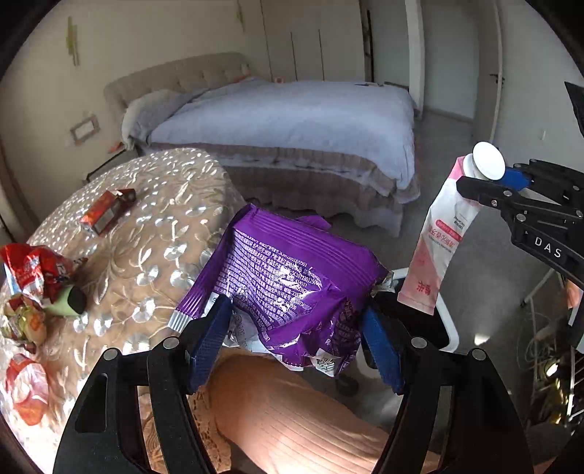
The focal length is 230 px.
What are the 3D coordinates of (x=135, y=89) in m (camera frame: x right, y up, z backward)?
(-1.365, 1.344, -1.233)

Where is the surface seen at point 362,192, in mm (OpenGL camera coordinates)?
(258, 191, -795)

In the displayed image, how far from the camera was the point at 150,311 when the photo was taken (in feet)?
0.44

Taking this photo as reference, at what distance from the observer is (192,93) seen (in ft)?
4.91

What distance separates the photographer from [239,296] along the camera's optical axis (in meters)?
0.10

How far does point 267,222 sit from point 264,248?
0.01 metres

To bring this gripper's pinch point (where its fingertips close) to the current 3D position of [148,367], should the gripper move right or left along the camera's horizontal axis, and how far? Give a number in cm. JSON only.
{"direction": "left", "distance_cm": 4.6}

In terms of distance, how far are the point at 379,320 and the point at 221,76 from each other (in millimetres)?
2855

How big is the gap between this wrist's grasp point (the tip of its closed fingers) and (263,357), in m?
0.14

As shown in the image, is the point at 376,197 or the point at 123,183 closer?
the point at 123,183

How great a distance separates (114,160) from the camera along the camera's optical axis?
1.15m

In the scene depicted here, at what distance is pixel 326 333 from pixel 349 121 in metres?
0.75

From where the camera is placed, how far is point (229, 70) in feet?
6.63

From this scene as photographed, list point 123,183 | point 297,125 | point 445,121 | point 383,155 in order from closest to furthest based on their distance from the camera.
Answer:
point 123,183 < point 383,155 < point 297,125 < point 445,121

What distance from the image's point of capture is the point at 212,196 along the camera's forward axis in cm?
23.9

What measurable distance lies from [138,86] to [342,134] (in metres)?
1.92

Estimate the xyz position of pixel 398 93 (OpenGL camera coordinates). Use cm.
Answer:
(68.7, 97.9, -110.5)

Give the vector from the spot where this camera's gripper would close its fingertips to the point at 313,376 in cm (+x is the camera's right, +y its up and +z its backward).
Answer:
(5.7, -33.9, -42.1)

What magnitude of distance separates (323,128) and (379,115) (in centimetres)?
20.2

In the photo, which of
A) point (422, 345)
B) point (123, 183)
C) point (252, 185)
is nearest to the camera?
point (422, 345)

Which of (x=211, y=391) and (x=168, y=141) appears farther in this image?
(x=168, y=141)

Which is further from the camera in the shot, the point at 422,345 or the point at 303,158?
the point at 303,158

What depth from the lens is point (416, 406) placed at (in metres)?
0.04

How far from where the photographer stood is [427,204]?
1.03 m

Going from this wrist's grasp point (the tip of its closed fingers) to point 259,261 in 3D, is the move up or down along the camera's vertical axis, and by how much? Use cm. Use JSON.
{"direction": "up", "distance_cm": 2.7}

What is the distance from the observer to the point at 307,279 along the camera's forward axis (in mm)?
88

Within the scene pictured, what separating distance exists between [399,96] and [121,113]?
206.3 centimetres
